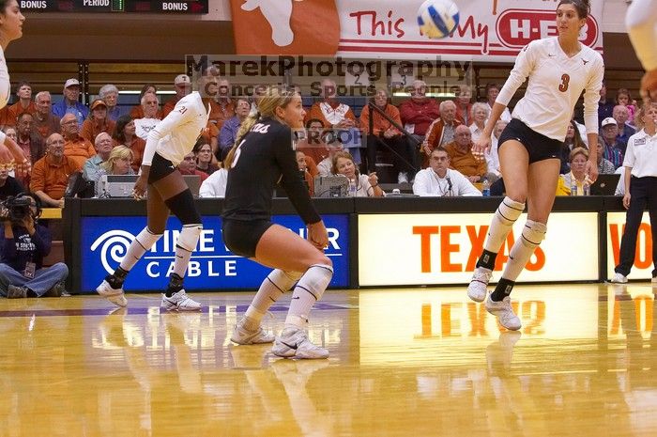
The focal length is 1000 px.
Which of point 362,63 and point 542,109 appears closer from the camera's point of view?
point 542,109

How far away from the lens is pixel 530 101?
7.19 metres

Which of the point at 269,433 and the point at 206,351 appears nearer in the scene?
the point at 269,433

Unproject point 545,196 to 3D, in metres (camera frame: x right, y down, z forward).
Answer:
(1.52, -0.15, 6.99)

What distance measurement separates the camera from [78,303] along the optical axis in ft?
32.3

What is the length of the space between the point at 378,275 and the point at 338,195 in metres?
1.04

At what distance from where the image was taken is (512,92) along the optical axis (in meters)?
7.25

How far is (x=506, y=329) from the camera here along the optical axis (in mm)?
6914

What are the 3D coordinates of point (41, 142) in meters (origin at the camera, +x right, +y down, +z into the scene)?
(-3.85, -1.02, 13.43)

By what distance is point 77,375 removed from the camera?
5.07m

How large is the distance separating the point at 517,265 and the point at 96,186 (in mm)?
6084

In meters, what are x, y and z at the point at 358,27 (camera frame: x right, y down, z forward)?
(0.46, -2.95, 15.52)

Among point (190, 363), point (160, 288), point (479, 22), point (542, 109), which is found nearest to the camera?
point (190, 363)

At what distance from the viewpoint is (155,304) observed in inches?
374

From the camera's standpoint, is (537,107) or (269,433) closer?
(269,433)

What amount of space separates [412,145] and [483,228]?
348 centimetres

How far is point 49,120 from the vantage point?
545 inches

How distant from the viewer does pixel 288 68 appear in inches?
626

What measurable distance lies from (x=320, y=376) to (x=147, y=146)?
4204 millimetres

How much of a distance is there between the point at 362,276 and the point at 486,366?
6.38 m

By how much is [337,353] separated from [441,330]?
4.63ft

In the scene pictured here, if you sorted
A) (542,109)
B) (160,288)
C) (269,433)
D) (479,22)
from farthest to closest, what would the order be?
(479,22), (160,288), (542,109), (269,433)

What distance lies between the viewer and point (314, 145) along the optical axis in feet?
47.9
